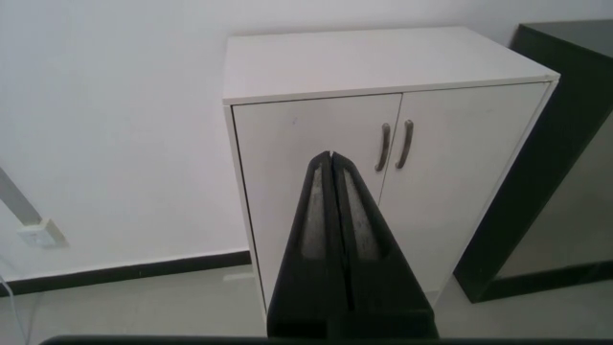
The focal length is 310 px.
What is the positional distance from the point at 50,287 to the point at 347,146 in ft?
3.378

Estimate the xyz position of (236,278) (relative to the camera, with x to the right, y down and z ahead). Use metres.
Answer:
(-0.215, 0.317, 0.979)

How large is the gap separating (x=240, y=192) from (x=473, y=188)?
0.414 metres

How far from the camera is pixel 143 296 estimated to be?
933 millimetres

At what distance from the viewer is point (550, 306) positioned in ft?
3.071

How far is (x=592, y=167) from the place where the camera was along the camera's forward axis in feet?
1.952

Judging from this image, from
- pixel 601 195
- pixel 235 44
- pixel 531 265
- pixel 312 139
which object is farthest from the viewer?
pixel 531 265

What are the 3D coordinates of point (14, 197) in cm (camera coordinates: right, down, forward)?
(-66.4, 4.8, 71.4)

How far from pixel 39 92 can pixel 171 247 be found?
0.509 metres

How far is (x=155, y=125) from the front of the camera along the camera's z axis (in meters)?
0.663

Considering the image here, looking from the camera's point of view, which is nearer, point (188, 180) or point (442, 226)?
point (442, 226)

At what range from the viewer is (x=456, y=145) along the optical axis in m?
0.487

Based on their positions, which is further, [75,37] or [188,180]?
[188,180]

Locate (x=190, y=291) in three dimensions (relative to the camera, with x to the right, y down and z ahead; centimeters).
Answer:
(-34.7, 34.7, 94.4)

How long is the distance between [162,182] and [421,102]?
620mm

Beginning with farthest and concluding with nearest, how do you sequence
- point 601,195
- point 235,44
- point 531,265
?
1. point 531,265
2. point 601,195
3. point 235,44

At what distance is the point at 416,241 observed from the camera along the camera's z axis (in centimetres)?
64.6

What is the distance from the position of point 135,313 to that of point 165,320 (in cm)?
9.3

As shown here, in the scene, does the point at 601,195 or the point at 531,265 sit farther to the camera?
the point at 531,265

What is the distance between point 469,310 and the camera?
0.921 meters

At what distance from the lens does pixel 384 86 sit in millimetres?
393

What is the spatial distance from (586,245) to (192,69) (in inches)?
41.91

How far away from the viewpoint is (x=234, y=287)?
3.137 feet
